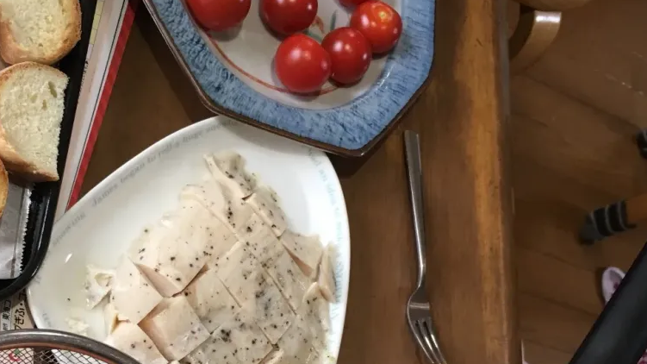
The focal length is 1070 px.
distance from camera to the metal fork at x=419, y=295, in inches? 27.4 in
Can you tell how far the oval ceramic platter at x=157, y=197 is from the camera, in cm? 63.1 cm
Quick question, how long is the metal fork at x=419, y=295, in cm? 15.2 cm
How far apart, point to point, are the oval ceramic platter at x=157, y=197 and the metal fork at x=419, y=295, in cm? 18.7 cm
